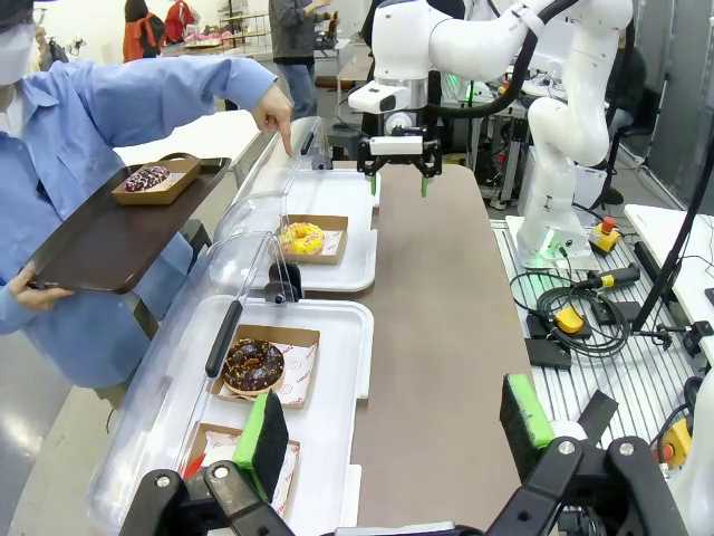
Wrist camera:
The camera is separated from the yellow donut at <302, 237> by 80 cm.
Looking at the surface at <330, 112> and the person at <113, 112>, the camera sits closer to the person at <113, 112>.
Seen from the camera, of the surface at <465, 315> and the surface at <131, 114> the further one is the surface at <465, 315>.
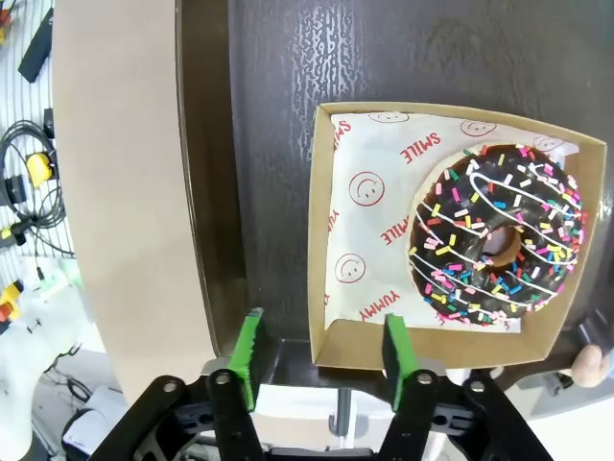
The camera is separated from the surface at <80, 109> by 37 cm.
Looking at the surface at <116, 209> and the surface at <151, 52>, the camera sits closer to the surface at <151, 52>.
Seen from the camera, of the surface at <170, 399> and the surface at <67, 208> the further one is the surface at <67, 208>.
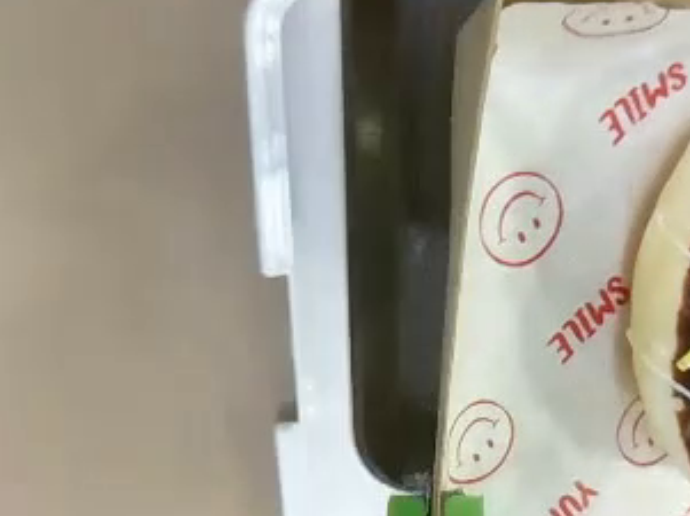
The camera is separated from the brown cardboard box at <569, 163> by 17 cm.
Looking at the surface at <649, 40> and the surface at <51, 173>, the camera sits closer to the surface at <649, 40>.
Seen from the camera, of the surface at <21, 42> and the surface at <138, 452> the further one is the surface at <138, 452>.
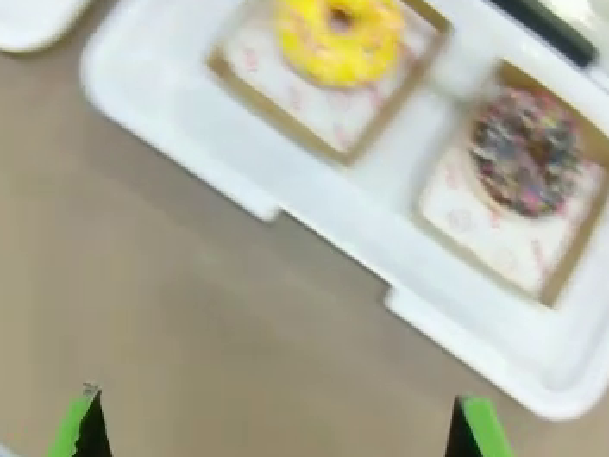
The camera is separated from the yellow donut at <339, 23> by 44 cm.
